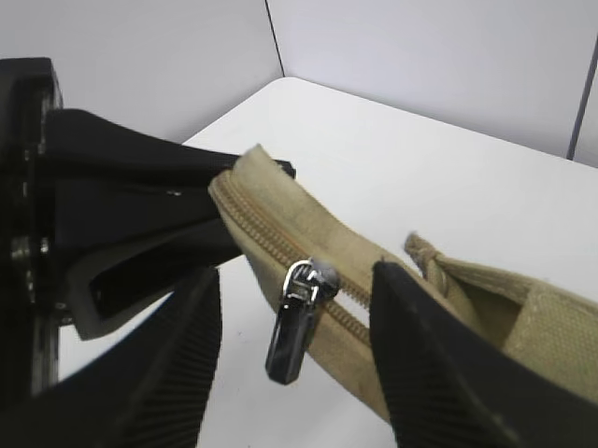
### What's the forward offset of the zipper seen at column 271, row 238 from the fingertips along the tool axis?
0.013 m

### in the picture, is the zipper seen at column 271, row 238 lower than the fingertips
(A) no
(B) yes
A

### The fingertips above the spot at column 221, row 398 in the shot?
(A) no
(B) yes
B

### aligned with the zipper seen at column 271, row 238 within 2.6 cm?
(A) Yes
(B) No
A

